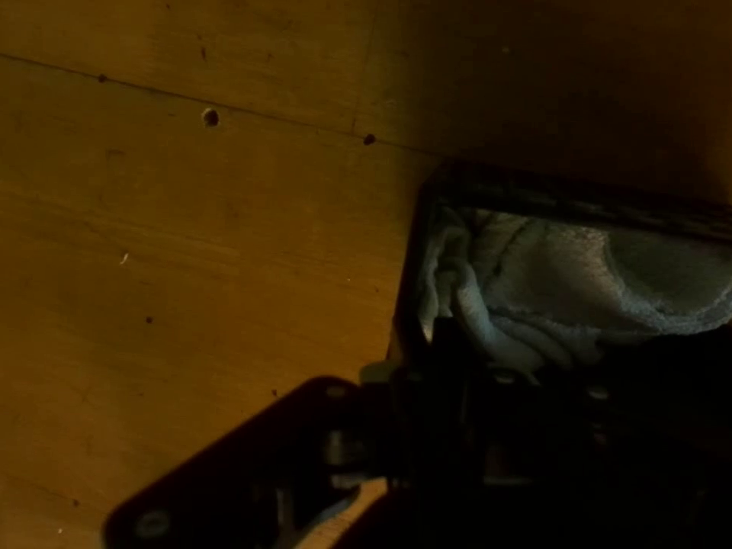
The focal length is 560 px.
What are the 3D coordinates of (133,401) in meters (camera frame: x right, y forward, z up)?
(-0.159, 0.372, -0.087)

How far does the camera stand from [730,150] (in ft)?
0.86

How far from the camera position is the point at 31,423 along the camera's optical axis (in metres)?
0.40

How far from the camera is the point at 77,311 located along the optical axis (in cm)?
36.2

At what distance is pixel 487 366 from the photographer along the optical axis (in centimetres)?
13.8

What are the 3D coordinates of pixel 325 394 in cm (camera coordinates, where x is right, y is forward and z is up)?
(-0.9, 11.7, -2.5)

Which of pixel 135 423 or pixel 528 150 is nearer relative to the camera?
pixel 528 150

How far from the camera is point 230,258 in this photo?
1.076 ft

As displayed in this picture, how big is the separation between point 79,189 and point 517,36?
0.866 ft

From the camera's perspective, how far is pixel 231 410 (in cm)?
35.7

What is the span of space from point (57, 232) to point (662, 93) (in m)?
0.35

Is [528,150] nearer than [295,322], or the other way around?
[528,150]

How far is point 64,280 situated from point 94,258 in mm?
30

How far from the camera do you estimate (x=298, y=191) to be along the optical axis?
0.31 meters

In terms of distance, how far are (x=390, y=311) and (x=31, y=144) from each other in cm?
24.4

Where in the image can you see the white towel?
(571,268)

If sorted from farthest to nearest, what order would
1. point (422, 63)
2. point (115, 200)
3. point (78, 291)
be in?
1. point (78, 291)
2. point (115, 200)
3. point (422, 63)

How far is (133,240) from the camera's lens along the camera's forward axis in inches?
13.33
